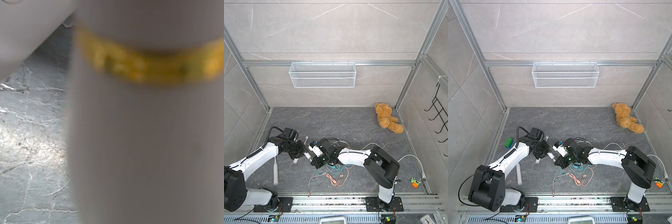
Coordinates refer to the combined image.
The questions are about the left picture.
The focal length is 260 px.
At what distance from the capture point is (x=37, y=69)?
13.4 cm

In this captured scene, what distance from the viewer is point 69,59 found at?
0.448 feet

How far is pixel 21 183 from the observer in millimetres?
157

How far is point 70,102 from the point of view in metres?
0.14

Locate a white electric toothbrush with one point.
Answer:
(159, 124)

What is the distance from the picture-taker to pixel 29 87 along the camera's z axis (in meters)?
0.14

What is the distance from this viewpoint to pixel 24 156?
0.495 ft

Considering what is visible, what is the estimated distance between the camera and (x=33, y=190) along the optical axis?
0.16 m
